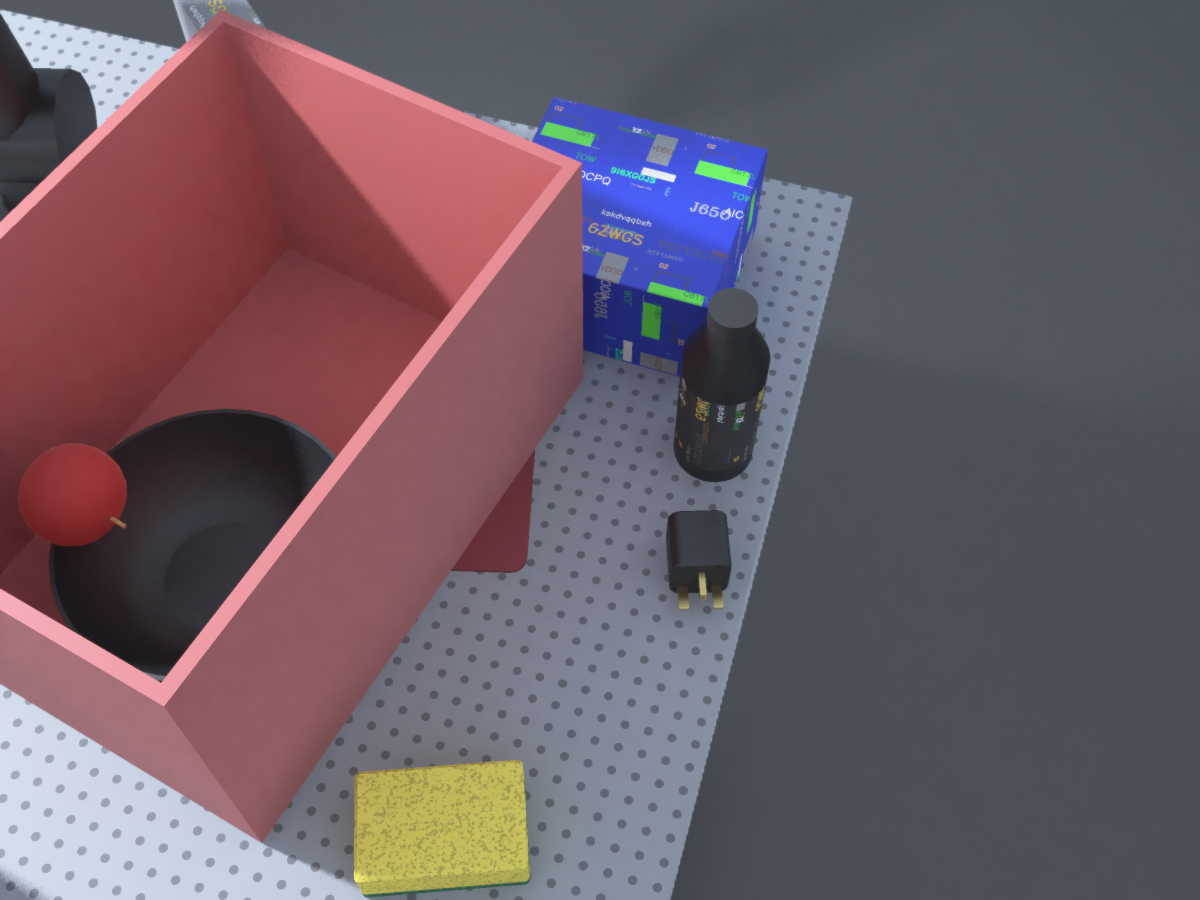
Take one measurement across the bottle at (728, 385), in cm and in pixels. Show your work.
Physical size ≈ 5.2 cm
Edges: (680, 380), (764, 389)
Apparent size = √((764 − 680)² + (389 − 380)²) = 84 px
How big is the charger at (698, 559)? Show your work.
Physical size ≈ 5.7 cm
Edges: (697, 511), (700, 599)
Apparent size = √((700 − 697)² + (599 − 511)²) = 88 px
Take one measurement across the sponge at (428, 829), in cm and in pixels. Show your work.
Physical size ≈ 9.7 cm
Edges: (354, 835), (526, 822)
Apparent size = √((526 − 354)² + (835 − 822)²) = 172 px
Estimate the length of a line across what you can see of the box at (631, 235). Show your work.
Physical size ≈ 17.1 cm
Edges: (602, 354), (659, 123)
Apparent size = √((659 − 602)² + (354 − 123)²) = 238 px
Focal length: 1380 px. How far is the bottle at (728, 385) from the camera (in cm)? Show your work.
Depth = focal length × physical size ÷ apparent size = 1380 × 5.2 ÷ 84 = 85.4 cm
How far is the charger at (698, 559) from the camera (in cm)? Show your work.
Depth = focal length × physical size ÷ apparent size = 1380 × 5.7 ÷ 88 = 89.4 cm
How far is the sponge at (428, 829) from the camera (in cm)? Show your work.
Depth = focal length × physical size ÷ apparent size = 1380 × 9.7 ÷ 172 = 77.8 cm
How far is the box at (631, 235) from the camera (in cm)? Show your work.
Depth = focal length × physical size ÷ apparent size = 1380 × 17.1 ÷ 238 = 99.2 cm
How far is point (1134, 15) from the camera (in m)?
2.175
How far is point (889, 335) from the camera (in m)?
1.846
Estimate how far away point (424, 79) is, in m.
2.090
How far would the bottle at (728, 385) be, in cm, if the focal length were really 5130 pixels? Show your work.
Depth = focal length × physical size ÷ apparent size = 5130 × 5.2 ÷ 84 = 317.6 cm
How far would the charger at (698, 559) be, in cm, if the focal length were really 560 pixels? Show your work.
Depth = focal length × physical size ÷ apparent size = 560 × 5.7 ÷ 88 = 36.3 cm
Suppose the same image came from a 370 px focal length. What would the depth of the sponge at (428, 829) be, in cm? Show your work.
Depth = focal length × physical size ÷ apparent size = 370 × 9.7 ÷ 172 = 20.9 cm
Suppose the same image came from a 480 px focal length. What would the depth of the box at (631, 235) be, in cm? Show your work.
Depth = focal length × physical size ÷ apparent size = 480 × 17.1 ÷ 238 = 34.5 cm
